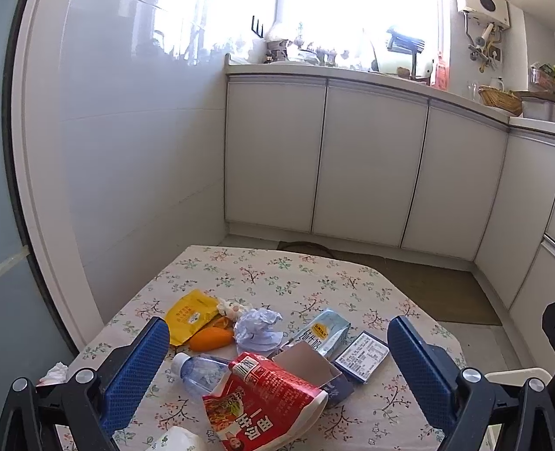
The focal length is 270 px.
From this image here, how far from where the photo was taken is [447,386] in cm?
5.8

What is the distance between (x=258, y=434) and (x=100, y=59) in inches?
26.30

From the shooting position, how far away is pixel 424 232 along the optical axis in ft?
3.36

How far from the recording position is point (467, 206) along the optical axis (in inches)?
36.52

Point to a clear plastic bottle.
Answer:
[202, 373]

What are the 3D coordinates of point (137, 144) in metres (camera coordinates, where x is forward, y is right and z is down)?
(0.574, -0.341, -0.203)

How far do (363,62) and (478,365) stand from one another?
1579 mm

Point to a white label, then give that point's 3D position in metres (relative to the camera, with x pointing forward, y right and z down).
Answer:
[363,355], at (0.335, 0.122, 0.183)

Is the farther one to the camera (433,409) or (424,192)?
(424,192)

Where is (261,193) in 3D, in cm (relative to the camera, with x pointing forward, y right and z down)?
(112.6, -6.7, -13.4)

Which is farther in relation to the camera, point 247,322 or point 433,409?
point 247,322

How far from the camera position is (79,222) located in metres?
0.43

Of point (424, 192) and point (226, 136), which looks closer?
point (424, 192)

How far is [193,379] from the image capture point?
0.890 feet

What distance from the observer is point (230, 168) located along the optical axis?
1108 millimetres

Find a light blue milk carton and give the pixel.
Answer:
(328, 331)

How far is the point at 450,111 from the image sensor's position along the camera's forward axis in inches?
31.98

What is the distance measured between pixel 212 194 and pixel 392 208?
2.373 feet

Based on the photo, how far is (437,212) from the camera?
38.42 inches

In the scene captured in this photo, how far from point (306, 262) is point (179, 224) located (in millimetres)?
470

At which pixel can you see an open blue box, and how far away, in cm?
[319, 373], 22.5 cm

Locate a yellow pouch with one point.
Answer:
(188, 316)

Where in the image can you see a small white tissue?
(58, 371)
